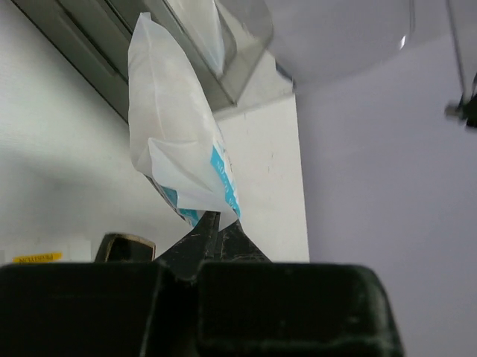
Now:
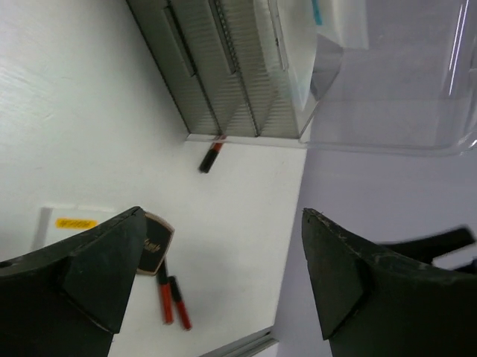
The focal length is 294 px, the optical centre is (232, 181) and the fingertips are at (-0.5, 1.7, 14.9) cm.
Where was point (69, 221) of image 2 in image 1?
[27, 258]
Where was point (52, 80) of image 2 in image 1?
out of view
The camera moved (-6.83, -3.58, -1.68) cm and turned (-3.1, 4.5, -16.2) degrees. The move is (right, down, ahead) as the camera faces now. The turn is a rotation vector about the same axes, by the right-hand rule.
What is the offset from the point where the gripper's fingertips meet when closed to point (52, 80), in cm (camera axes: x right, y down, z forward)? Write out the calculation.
In image 1: out of view, so can't triangulate
Depth: about 24.5 cm
Right of the camera: about -15.3 cm
Down from the camera: about -8.5 cm
From the fingertips = (right, down, depth) - fingertips = (-15.3, -8.5, 24.5) - (-0.5, 1.7, 14.9) = (-14.8, -10.2, 9.6) cm
Between the fingers? no
